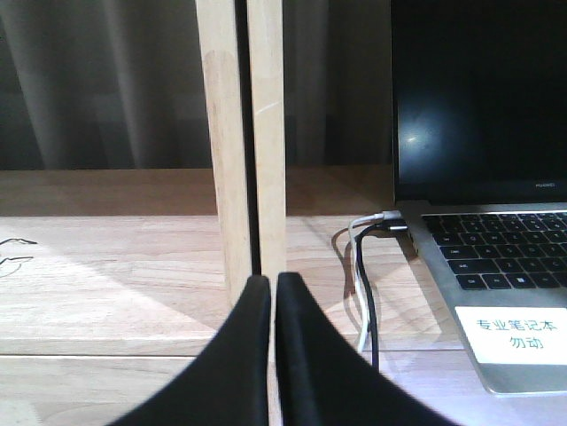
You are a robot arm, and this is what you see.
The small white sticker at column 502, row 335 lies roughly 10 inches from the fingertips.
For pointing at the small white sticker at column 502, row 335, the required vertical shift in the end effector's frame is down.
